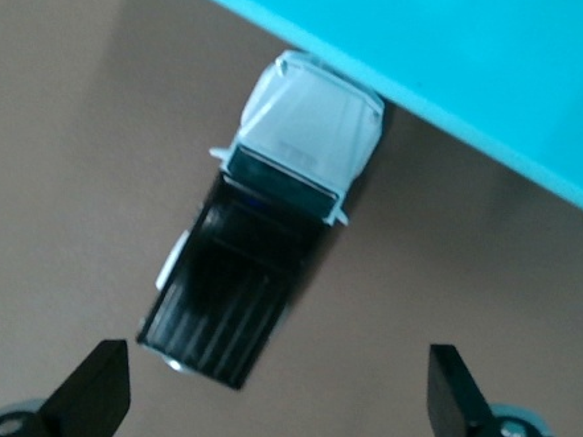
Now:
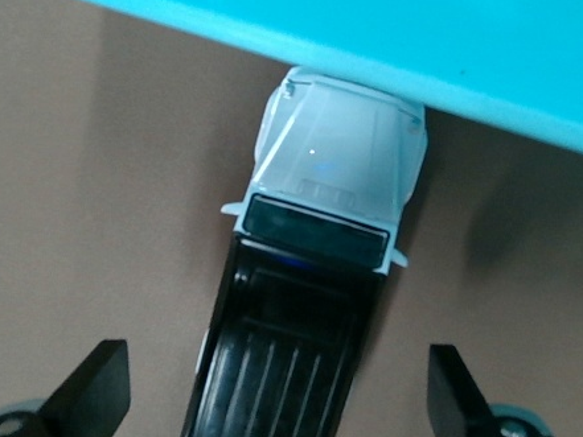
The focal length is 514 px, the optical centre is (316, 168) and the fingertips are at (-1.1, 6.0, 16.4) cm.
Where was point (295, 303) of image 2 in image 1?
[257, 234]
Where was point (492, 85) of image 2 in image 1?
[443, 98]
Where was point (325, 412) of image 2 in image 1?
[263, 323]
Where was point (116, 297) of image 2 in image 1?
[94, 214]
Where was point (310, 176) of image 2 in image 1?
[285, 139]
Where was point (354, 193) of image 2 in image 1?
[317, 160]
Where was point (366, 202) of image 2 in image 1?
[325, 169]
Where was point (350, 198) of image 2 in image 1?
[313, 163]
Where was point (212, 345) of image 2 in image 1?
[183, 255]
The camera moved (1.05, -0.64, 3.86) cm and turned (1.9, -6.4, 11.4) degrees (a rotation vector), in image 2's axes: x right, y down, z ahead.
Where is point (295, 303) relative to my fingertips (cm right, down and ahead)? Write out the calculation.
Same point in image 1: (257, 234)
Lens distortion: small
Corrected for the turn = (257, 234) rotated by (-1.9, 6.4, -11.4) degrees = (330, 256)
Shift in y = 256 - 303 = -47 px
Pixels from centre = 256 - 168 = 88 px
Depth = (focal length × move down - pixels from centre × move ahead) / shift = (514 × (-0.64) - 88 × 3.86) / (-47) = (-328.96 - 339.68) / (-47) = -668.64 / (-47) = 14.2 cm
Right of the camera = (x - centre x) × depth / focal length = (295 - 316) × 14.2 / 514 = -0.6 cm
Down from the camera = (y - centre y) × depth / focal length = (303 - 168) × 14.2 / 514 = 3.7 cm
Offset = (right, down, depth) - fingertips = (-0.6, 3.7, 14.2) - (-1.1, 6.0, 16.4) = (0.5, -2.3, -2.2) cm
If I closed now, would that point be between the fingertips? no
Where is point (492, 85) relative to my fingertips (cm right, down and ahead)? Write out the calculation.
Same point in image 1: (443, 98)
Lens distortion: small
Corrected for the turn = (443, 98) rotated by (-1.9, 6.4, -11.4) degrees = (489, 83)
Shift in x = 489 - 492 = -3 px, too small to triangulate
Estimated depth ≈ 17.5 cm
Right of the camera = (x - centre x) × depth / focal length = (492 - 316) × 17.5 / 514 = 6.0 cm
Down from the camera = (y - centre y) × depth / focal length = (85 - 168) × 17.5 / 514 = -2.8 cm
Offset = (right, down, depth) - fingertips = (6.0, -2.8, 17.5) - (-1.1, 6.0, 16.4) = (7.1, -8.8, 1.1) cm
If I closed now, would that point be between the fingertips? no
